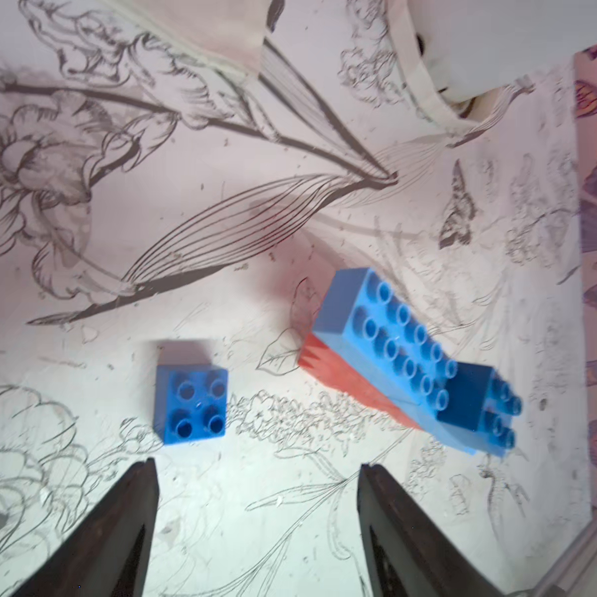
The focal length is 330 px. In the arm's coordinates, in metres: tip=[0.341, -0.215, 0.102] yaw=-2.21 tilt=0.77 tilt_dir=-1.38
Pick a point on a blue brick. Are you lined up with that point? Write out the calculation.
Blue brick: at (191, 386)
Spot straight below the gripper: (177, 420)
Error right in the picture ≈ 0.006 m
Error up in the picture ≈ 0.013 m
Picture right, in the arm's axes = (cos(yaw), sin(yaw)) = (cos(-2.21), sin(-2.21)) = (-0.597, -0.803)
Picture up, in the arm's axes = (-sin(yaw), cos(yaw)) = (0.803, -0.597)
Move = error right · picture right + error up · picture up = 0.006 · (-0.597, -0.803) + 0.013 · (0.803, -0.597) = (0.007, -0.013) m
Goal = tip + move = (0.341, -0.215) + (0.007, -0.013) = (0.348, -0.228) m
Length of the move = √(0.007² + (-0.013)²) = 0.015 m
Lined up (within 0.02 m)? 0.015 < 0.02, so yes
